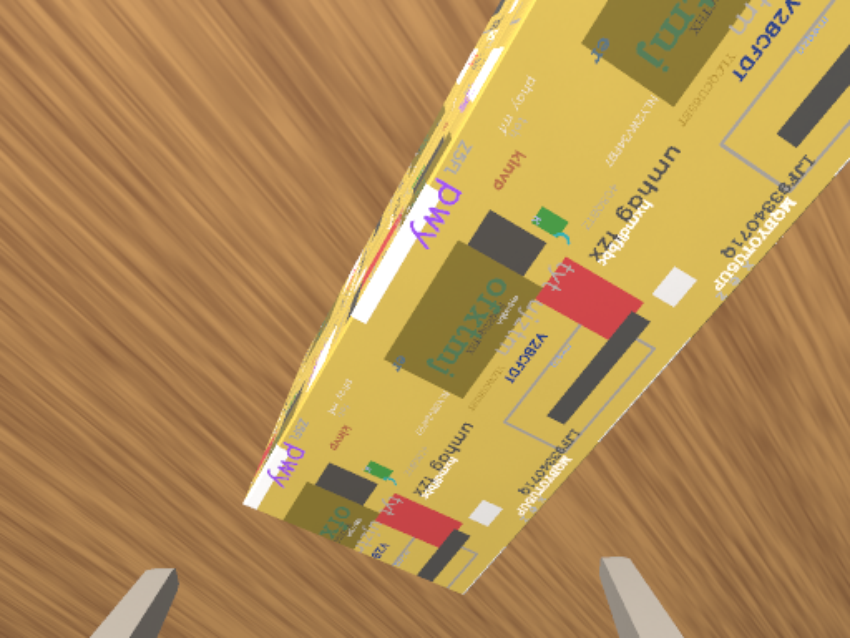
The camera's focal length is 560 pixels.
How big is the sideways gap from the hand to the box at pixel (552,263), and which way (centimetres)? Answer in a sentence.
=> Centering the tool tip on the box at pixel (552,263) calls for a sideways translation of 3.8 centimetres right.
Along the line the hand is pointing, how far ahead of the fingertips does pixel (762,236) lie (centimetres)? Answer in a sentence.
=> Counting only the direction the gripper points, pixel (762,236) is ahead of the jaw tips by 2.7 centimetres.
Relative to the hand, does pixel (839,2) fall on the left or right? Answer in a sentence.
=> The lateral correction needed for pixel (839,2) is to the right.
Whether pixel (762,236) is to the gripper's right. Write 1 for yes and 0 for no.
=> 1
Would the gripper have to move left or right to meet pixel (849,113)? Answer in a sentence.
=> With respect to the fingers, pixel (849,113) is located on the right.
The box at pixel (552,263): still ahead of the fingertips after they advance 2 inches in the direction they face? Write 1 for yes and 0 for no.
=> 0
